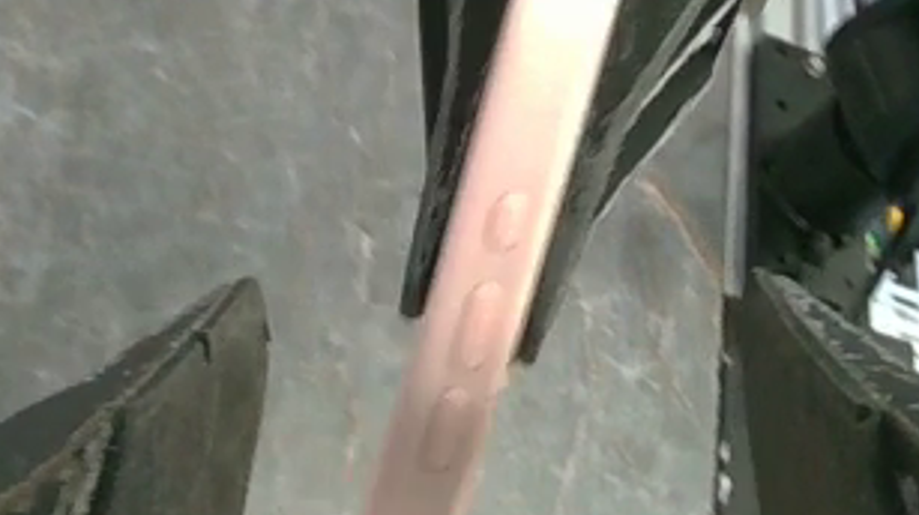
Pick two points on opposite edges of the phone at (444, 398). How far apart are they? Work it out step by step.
Physical size ~ 1.2 cm
Edge pixels: (403, 387), (492, 413)
Apparent size = sqrt((492 - 403)**2 + (413 - 387)**2) = 93 px
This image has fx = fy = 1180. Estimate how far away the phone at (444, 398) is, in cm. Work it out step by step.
Distance from the camera = focal length * physical size / apparent size = 1180 * 1.2 / 93 = 15.2 cm
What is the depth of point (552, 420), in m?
0.51
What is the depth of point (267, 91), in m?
0.53
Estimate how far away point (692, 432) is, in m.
0.53
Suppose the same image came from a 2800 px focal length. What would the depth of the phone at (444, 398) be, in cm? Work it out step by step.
Distance from the camera = focal length * physical size / apparent size = 2800 * 1.2 / 93 = 36.1 cm
